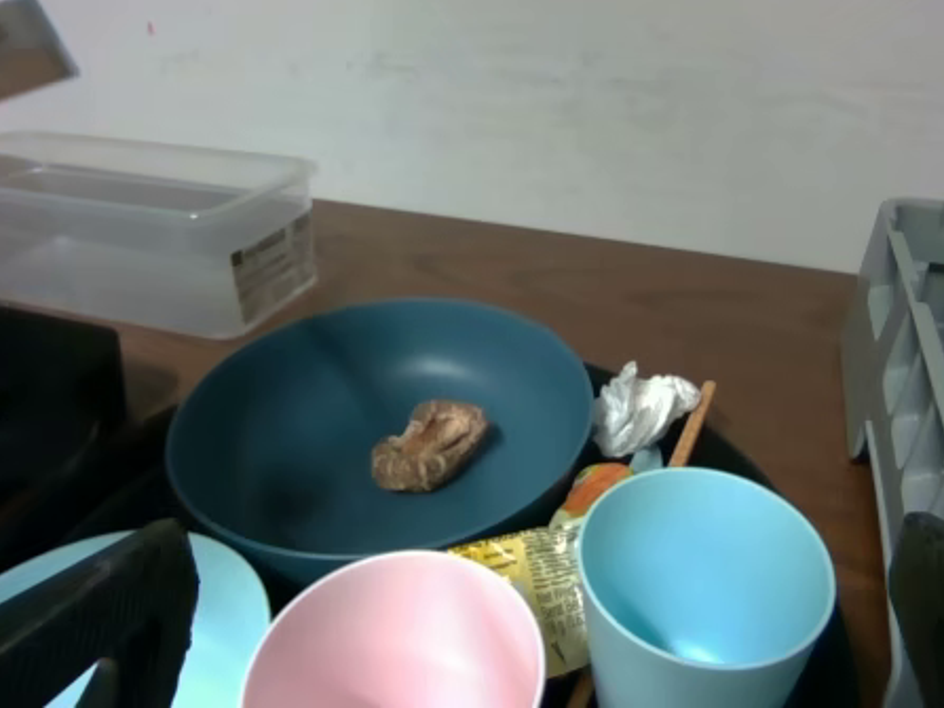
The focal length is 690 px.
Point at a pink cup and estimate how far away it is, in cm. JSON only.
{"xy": [410, 630], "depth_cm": 21.2}
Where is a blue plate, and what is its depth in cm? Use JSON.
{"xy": [317, 392], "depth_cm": 39.8}
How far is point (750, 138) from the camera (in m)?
0.56
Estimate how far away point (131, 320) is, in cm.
49.9
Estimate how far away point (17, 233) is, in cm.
47.9
